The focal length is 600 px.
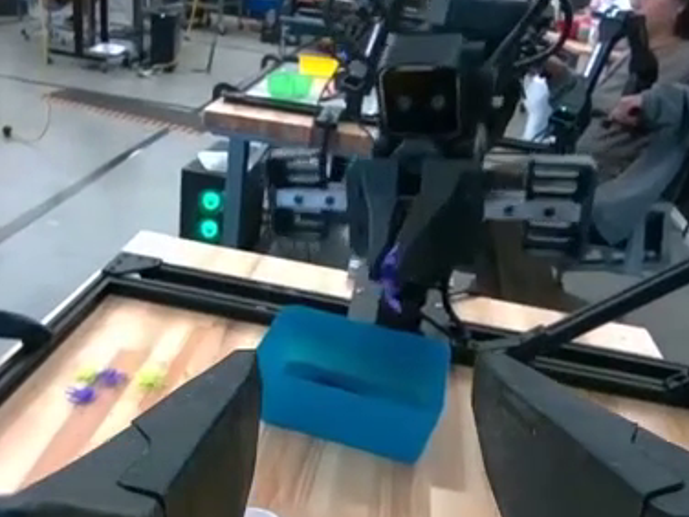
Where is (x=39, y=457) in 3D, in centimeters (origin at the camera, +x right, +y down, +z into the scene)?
(-26.3, 17.1, 49.2)

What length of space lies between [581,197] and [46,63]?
599.6cm

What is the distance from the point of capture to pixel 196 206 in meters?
2.244

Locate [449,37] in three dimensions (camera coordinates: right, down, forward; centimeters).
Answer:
(5.8, -12.3, 33.8)

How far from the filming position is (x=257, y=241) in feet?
7.505

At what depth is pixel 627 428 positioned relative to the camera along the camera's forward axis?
0.248 feet

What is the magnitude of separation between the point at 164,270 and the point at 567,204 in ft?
1.880

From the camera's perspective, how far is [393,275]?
0.297m

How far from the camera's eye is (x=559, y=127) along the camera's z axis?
5.611 feet

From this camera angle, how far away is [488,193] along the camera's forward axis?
0.335 meters

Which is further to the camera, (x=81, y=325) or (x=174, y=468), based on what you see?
(x=81, y=325)

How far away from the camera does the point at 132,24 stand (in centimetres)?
532.9

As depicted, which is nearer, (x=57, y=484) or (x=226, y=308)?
(x=57, y=484)

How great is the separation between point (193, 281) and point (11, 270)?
6.347 ft

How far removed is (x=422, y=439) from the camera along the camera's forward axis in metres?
0.538

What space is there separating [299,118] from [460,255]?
146.1cm

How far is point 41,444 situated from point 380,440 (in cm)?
30.4

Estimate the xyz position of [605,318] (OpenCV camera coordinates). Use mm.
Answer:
(287, 66, 663)

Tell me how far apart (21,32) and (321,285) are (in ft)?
21.486

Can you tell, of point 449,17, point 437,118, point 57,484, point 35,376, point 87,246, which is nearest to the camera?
point 57,484

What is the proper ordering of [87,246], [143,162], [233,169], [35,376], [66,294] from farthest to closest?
[143,162] → [87,246] → [66,294] → [233,169] → [35,376]

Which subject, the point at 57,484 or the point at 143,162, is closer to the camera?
the point at 57,484

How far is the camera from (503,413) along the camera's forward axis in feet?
0.298
